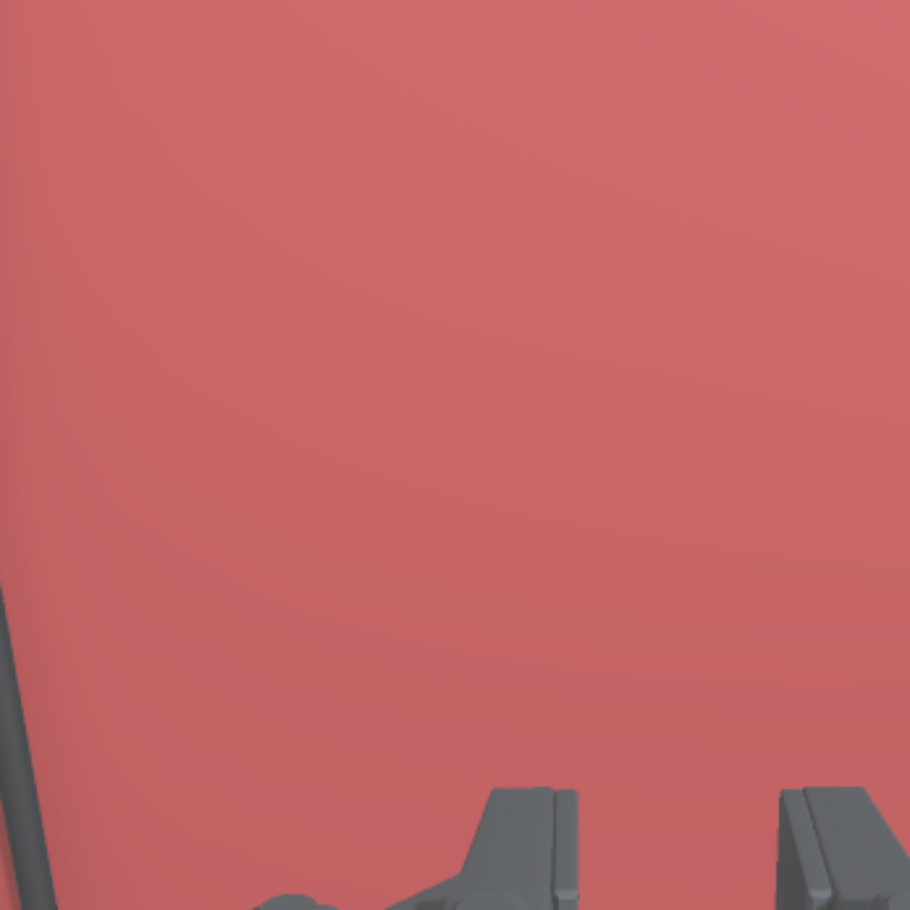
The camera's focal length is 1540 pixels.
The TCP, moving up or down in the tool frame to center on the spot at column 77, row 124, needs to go 6.6 cm up.
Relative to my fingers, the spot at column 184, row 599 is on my left.
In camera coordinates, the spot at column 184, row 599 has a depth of 22.5 cm.
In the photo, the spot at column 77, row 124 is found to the left of the gripper.
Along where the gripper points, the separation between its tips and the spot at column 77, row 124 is 7.3 cm.
